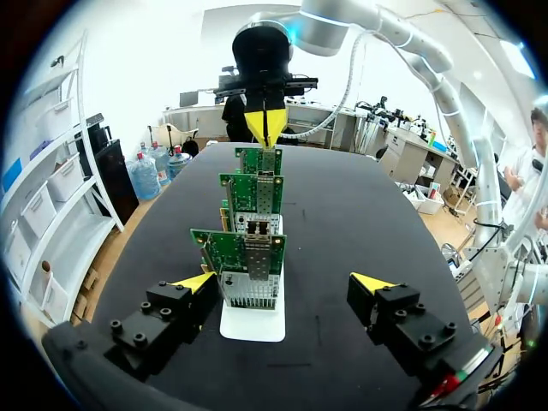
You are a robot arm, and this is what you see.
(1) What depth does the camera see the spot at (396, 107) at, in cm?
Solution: 226.3 cm
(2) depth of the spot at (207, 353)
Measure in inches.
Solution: 5.9 in
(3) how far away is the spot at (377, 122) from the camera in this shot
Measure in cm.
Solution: 188.3 cm
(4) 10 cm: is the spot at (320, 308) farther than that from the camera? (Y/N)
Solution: Y
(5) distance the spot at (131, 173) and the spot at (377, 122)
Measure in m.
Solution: 2.854 m
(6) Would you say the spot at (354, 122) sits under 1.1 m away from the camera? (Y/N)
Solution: N
